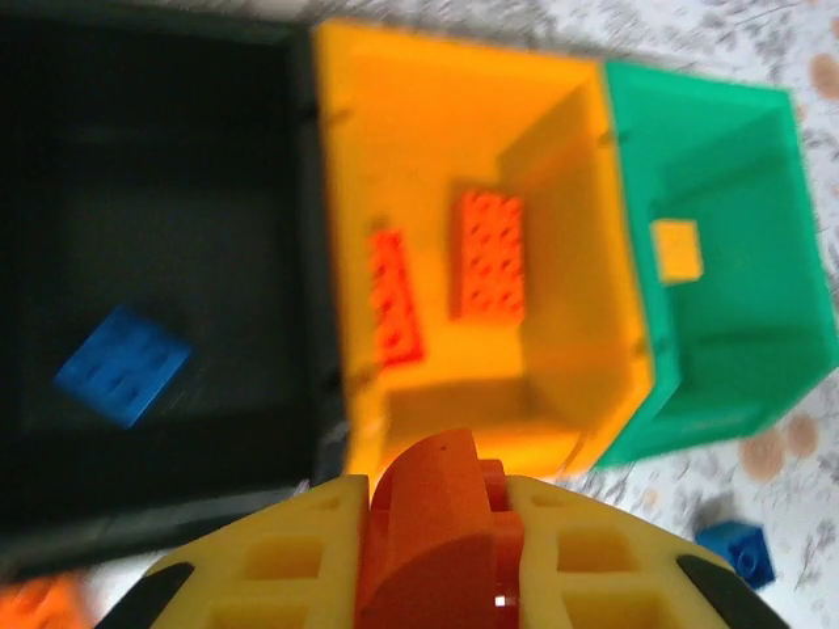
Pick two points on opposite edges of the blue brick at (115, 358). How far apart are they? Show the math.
Actual span ≈ 3.3 cm
Edge pixels: (89, 336), (159, 395)
Span in the image = √((159 - 89)² + (395 - 336)²) = 92 px
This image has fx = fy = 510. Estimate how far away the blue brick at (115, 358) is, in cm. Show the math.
Distance = focal length · actual span / span in the image = 510 · 3.3 / 92 = 18.3 cm
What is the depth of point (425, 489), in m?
0.073
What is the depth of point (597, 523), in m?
0.072
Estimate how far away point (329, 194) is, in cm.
16.8
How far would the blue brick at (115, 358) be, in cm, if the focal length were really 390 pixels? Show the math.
Distance = focal length · actual span / span in the image = 390 · 3.3 / 92 = 14.0 cm
